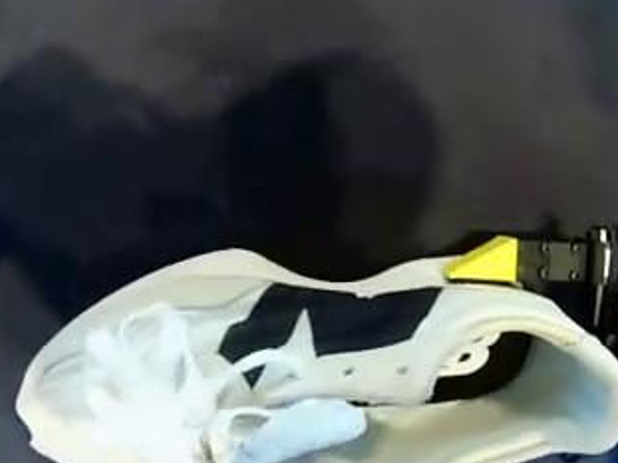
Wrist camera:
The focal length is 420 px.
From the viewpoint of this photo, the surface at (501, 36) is 23.0 cm away.
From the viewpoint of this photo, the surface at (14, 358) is 19.8 cm away.
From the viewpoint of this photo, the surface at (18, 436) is 20.1 cm away.
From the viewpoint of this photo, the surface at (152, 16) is 19.8 cm away.
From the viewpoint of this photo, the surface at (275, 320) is 16.3 cm away.
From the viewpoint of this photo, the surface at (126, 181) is 20.3 cm away.
